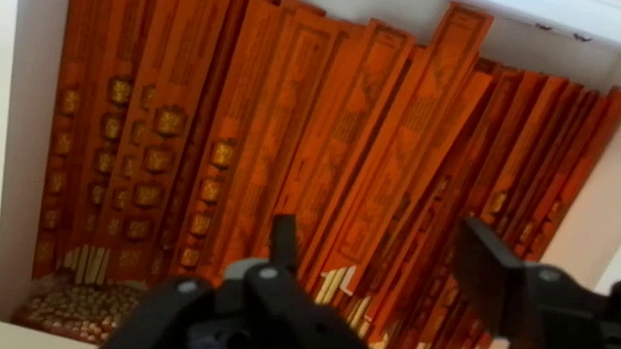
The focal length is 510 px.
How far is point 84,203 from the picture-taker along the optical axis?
1.084 feet

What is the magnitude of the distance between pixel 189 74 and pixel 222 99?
0.080ft

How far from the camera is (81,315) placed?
1.119 ft

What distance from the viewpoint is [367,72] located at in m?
0.300

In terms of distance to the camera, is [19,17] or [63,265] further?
[63,265]

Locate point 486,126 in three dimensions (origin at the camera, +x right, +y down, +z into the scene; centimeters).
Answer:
(10.5, -2.8, 31.3)

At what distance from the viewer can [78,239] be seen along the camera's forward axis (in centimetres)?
34.0

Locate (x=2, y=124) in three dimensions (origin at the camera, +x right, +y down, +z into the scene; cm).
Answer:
(-15.2, -2.5, 24.5)

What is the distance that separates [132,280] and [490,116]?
26.0 cm

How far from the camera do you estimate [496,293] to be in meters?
0.120

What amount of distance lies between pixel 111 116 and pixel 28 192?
0.066 meters

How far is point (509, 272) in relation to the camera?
0.125 m

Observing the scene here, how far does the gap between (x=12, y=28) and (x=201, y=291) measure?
0.192 meters

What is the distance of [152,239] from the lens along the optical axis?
34.2 centimetres

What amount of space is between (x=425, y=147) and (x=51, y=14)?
22.1cm

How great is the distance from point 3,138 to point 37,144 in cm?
4.2

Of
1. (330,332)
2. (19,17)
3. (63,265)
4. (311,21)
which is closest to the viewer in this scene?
(330,332)

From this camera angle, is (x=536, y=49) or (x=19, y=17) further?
(x=536, y=49)

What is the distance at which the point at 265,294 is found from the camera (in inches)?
4.37

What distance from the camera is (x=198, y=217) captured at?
1.103 ft

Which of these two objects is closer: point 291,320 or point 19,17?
point 291,320

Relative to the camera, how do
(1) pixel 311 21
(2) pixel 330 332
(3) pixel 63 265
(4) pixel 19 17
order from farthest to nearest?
(3) pixel 63 265
(1) pixel 311 21
(4) pixel 19 17
(2) pixel 330 332

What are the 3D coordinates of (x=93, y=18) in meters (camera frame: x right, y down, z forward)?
(-0.123, -0.089, 0.287)
